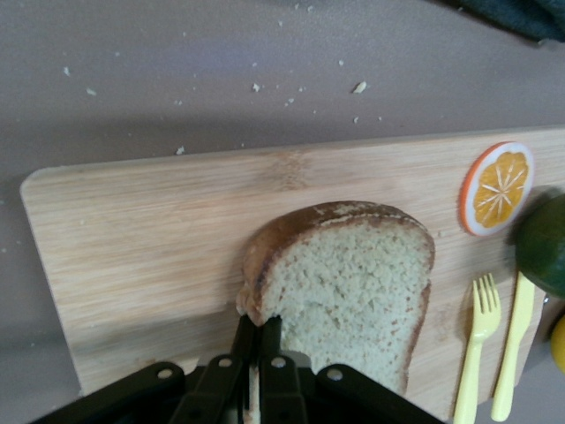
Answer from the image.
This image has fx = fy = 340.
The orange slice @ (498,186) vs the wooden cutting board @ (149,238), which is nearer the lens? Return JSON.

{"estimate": "wooden cutting board"}

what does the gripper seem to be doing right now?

grasping a slice of bread

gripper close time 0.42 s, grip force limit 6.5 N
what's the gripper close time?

0.42 s

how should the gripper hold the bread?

Pinch it gently near the edge so it doesn't squash or tear.

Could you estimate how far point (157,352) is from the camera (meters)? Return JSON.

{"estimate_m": 0.153}

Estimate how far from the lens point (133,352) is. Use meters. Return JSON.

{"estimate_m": 0.149}

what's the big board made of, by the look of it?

light-coloured wood

